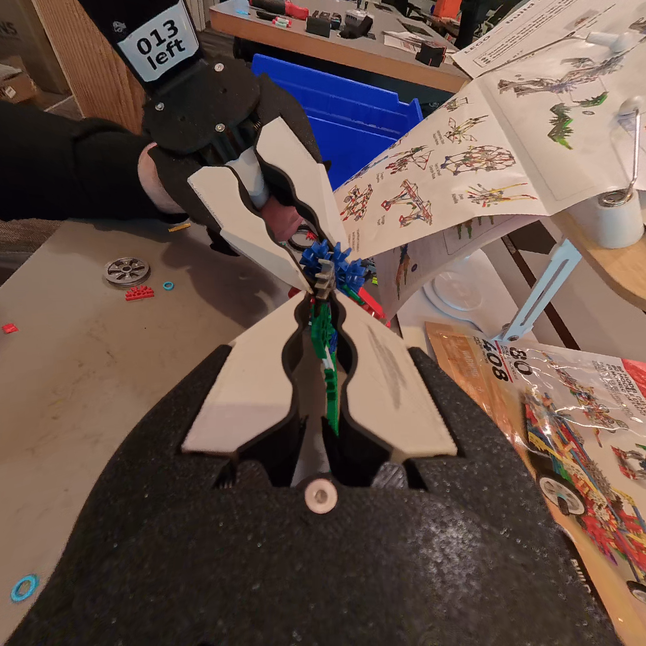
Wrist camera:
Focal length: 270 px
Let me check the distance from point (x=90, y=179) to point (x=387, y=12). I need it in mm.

1853

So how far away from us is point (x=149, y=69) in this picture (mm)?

155

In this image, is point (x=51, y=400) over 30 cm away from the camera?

No.

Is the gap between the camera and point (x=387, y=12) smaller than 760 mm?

No.

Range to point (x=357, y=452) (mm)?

74

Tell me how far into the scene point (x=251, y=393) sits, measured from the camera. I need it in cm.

7.8

